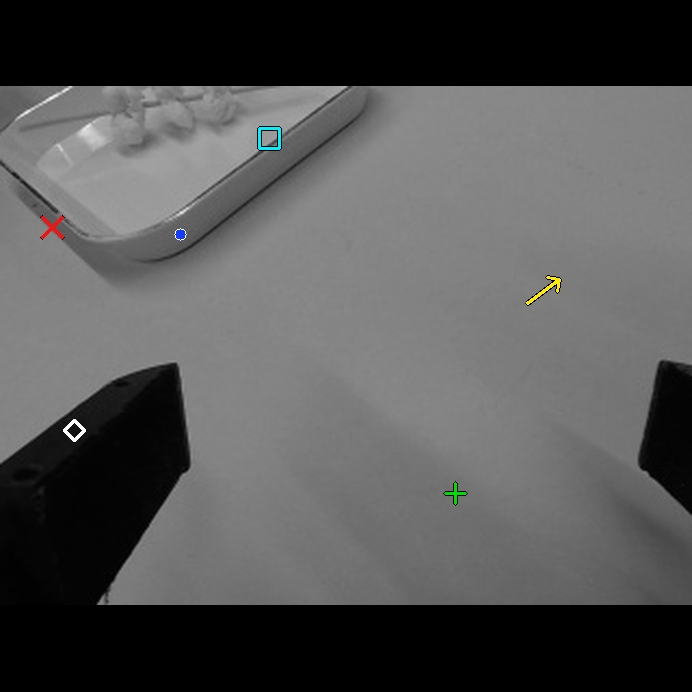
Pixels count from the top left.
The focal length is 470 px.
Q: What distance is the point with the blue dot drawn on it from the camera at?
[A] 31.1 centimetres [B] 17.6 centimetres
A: B
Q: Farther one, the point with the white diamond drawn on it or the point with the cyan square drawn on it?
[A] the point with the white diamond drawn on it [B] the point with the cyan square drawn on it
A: B
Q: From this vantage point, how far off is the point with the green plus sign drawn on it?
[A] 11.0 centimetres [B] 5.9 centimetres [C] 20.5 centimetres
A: A
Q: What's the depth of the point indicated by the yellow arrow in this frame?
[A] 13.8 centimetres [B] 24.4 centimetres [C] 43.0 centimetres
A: A
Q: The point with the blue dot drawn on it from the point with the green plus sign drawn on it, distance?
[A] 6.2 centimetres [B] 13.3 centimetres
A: B
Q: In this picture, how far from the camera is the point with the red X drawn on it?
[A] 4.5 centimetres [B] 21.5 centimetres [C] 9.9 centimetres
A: B
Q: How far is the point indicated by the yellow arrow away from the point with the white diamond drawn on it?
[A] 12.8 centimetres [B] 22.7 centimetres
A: A
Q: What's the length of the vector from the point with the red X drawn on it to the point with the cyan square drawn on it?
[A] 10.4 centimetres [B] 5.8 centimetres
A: A
